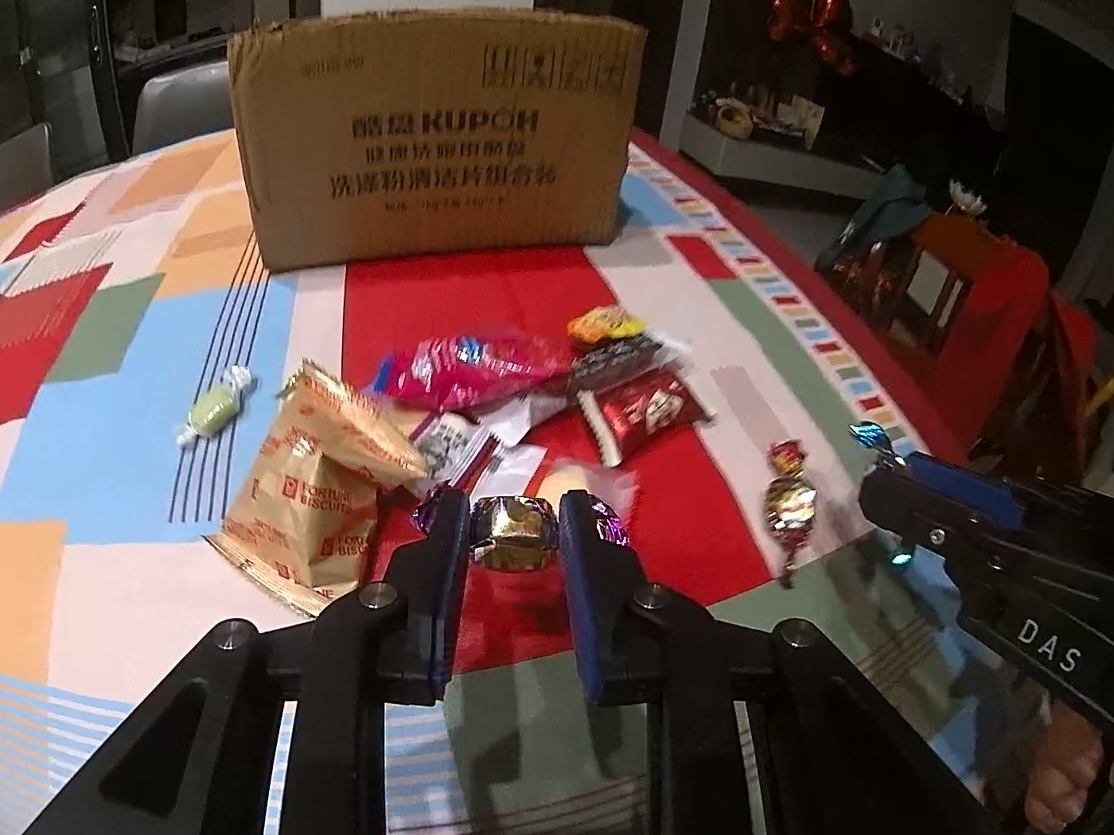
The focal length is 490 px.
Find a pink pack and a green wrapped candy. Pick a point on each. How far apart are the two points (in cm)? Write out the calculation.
Pink pack: pixel (472, 370), depth ≈ 19.4 cm
Green wrapped candy: pixel (213, 409), depth ≈ 19.2 cm
Difference in the image plane ≈ 12.0 cm
Depth difference = 19.4 − 19.2 = 0.2 cm
Total distance = √(difference in the image plane² + depth difference²) = √(12.0² + 0.2²) = 12.0 cm
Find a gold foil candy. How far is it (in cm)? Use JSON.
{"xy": [514, 540], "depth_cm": 11.2}
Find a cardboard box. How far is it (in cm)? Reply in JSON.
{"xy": [433, 151], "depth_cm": 24.9}
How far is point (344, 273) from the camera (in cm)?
28.7
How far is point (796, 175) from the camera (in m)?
2.077
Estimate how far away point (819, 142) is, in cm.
209.5
